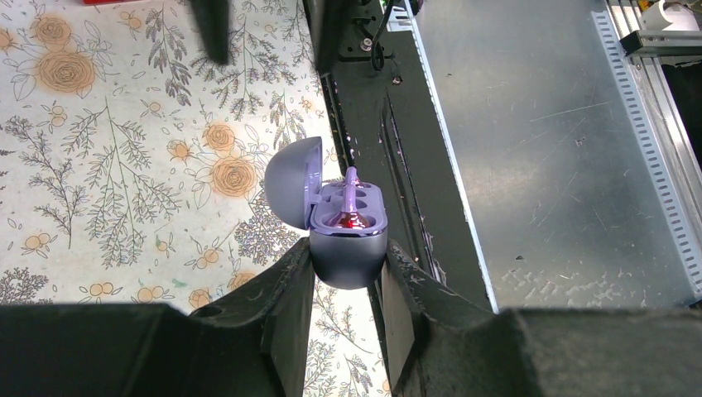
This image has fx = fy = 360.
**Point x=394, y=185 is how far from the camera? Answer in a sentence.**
The z-distance from the camera to point x=394, y=185 is 0.392 meters.

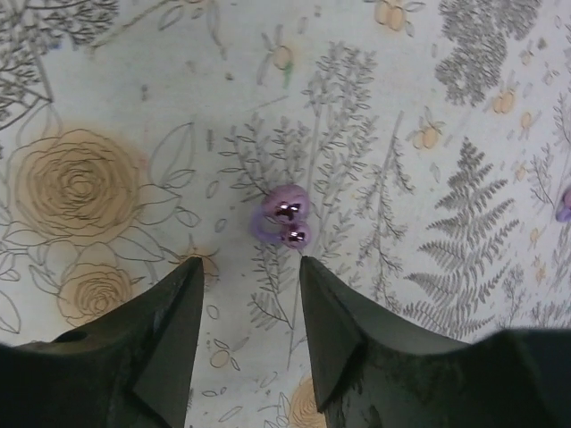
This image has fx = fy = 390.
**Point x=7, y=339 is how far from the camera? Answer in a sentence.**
The z-distance from the camera to point x=7, y=339 is 0.125 meters.

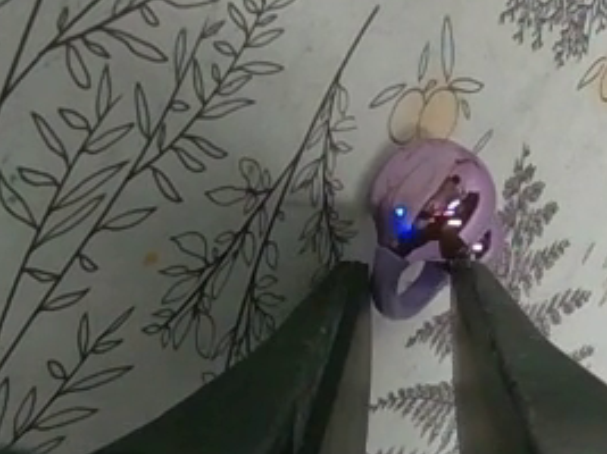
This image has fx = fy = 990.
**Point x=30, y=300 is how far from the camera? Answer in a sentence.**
The z-distance from the camera to point x=30, y=300 is 0.114 meters.

